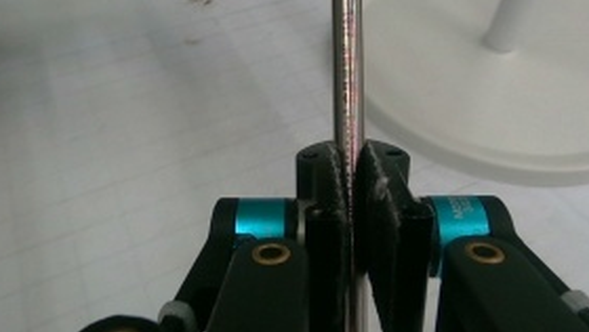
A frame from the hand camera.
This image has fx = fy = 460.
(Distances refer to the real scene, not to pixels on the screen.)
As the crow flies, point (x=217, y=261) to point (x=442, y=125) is 0.194 m.
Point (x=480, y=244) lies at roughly 0.071 m from the camera.
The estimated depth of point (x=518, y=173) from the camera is 0.227 m.
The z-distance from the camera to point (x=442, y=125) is 0.244 m.
